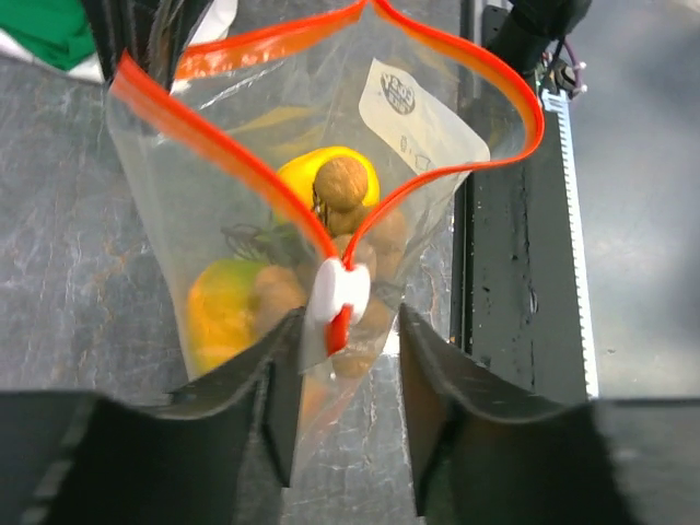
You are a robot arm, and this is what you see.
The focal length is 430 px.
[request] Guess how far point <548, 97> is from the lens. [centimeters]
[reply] 55 centimeters
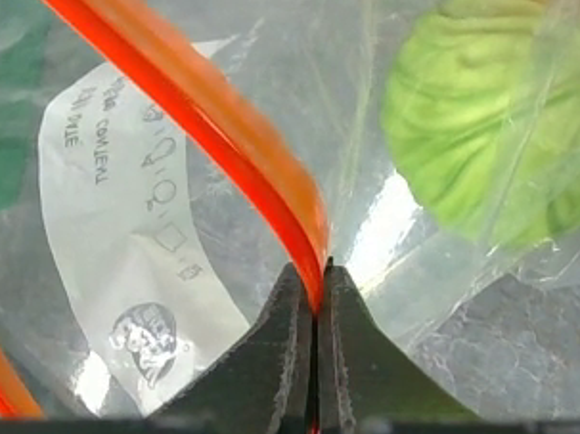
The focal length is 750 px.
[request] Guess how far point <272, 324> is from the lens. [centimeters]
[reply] 11 centimeters
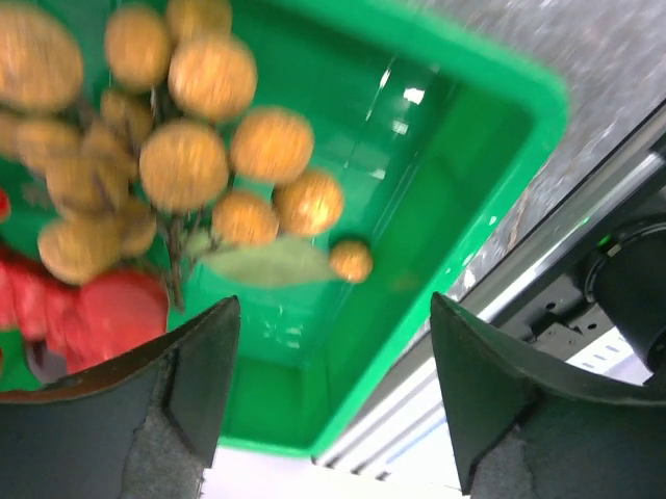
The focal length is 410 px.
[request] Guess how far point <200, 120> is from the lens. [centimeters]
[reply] 12 centimeters
